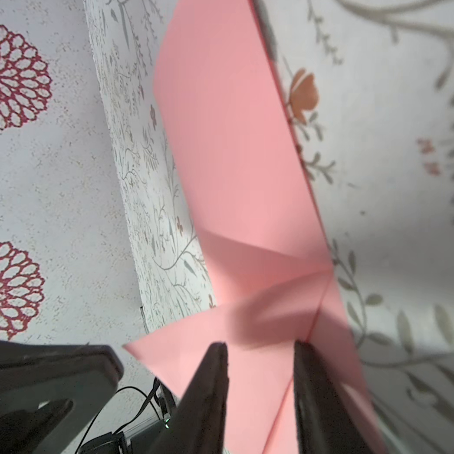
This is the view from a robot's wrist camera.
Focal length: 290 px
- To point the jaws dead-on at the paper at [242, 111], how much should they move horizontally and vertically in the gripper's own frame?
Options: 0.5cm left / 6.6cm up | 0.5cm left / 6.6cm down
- 0.5cm left / 6.6cm up
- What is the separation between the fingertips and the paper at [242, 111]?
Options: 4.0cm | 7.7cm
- 7.7cm
